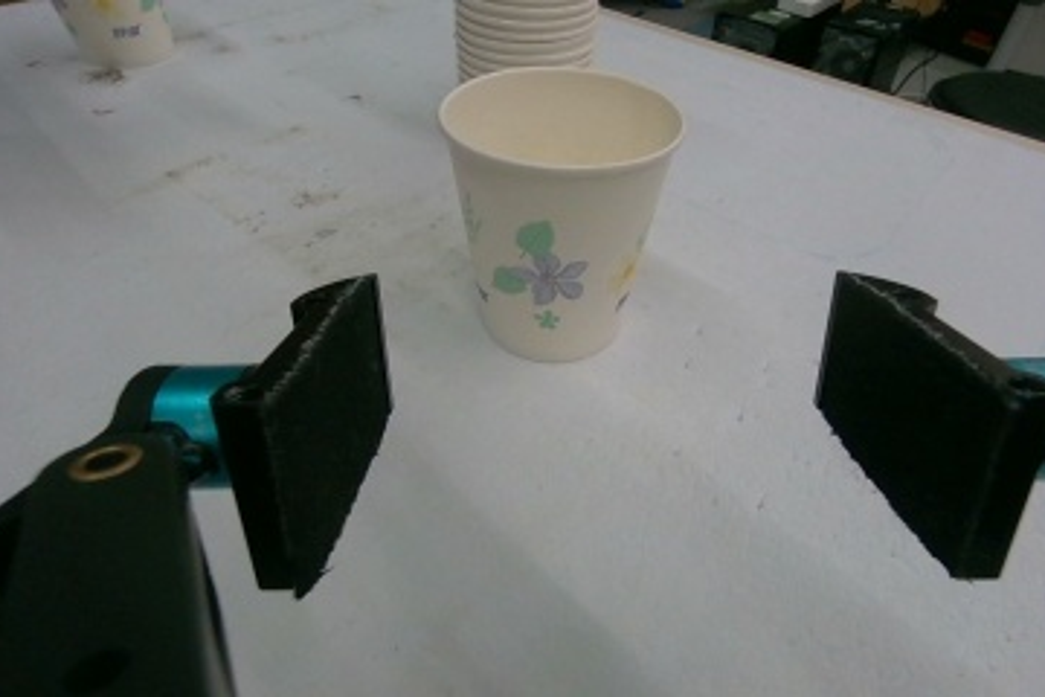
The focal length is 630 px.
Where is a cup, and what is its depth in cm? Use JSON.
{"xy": [564, 135], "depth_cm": 22.6}
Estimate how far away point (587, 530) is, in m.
0.178
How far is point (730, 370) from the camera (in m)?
0.226
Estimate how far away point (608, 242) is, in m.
0.192
